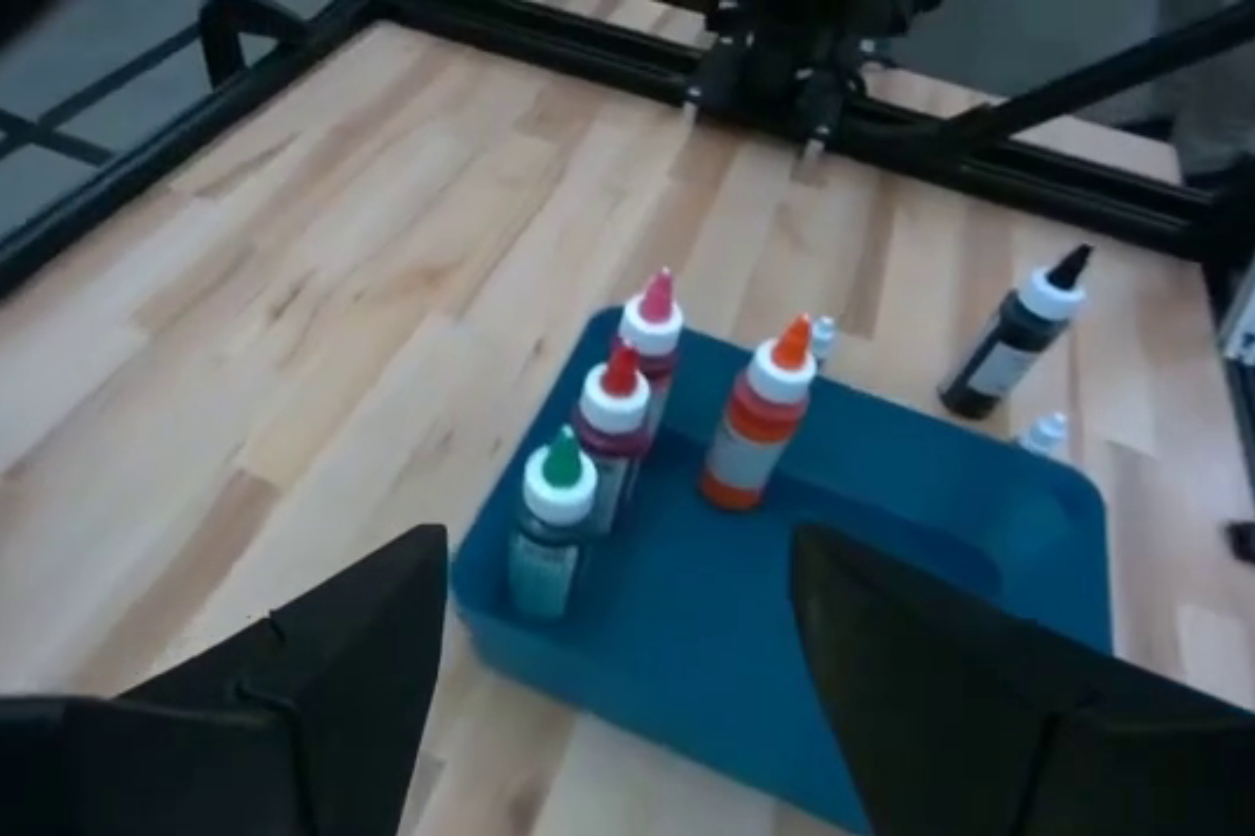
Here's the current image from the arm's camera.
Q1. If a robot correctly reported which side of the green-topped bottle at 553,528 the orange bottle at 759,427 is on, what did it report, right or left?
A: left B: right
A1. B

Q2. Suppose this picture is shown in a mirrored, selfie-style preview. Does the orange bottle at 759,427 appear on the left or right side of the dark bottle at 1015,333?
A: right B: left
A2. A

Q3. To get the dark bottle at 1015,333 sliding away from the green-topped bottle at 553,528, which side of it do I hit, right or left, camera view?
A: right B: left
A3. B

